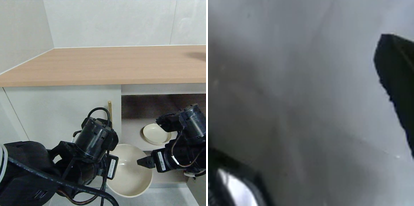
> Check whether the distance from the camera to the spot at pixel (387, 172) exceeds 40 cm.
yes
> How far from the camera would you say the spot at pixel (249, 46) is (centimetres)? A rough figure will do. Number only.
72
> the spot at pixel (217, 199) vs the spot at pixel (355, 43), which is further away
spot at pixel (355, 43)
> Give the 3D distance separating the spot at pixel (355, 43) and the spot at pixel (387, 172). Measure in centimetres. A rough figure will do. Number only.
19
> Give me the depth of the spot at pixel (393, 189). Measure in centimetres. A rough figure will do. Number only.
75
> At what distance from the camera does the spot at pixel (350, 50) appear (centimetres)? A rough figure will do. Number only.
73
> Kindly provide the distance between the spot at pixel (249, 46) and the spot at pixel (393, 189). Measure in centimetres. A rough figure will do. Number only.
29
